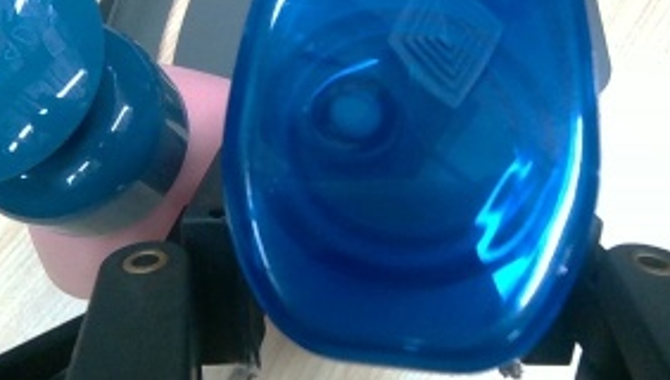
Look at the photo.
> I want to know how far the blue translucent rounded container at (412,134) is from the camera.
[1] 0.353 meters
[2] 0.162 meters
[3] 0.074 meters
[3] 0.074 meters
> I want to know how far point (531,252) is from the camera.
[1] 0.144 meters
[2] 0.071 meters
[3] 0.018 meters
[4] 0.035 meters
[2] 0.071 meters
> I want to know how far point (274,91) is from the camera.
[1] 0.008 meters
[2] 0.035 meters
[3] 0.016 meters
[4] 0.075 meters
[4] 0.075 meters
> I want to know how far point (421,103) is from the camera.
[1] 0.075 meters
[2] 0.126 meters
[1] 0.075 meters
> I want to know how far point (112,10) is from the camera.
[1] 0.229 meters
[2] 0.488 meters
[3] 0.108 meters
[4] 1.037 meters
[1] 0.229 meters
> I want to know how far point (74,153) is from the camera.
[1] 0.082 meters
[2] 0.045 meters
[1] 0.082 meters
